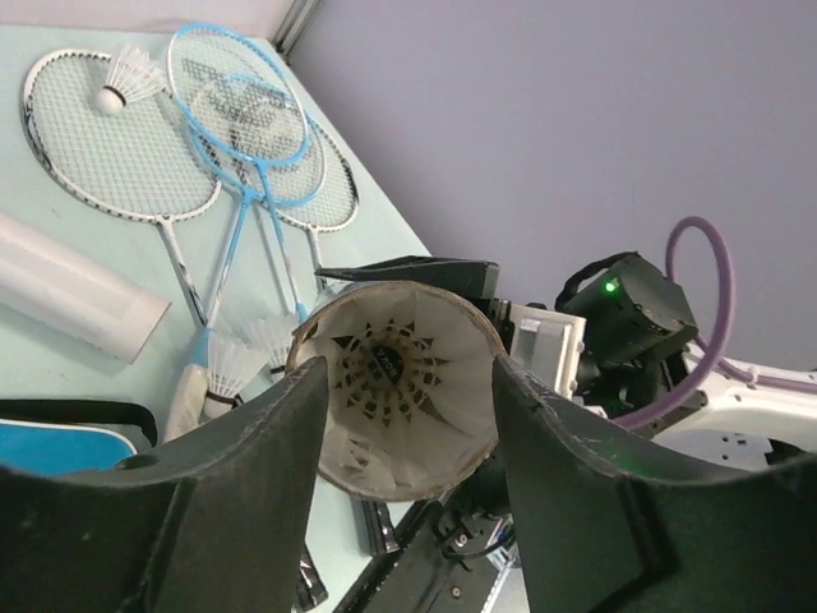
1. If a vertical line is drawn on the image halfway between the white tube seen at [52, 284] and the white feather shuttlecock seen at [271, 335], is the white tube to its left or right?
Left
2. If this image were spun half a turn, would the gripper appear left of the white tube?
Yes
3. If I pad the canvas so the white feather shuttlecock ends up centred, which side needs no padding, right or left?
Right
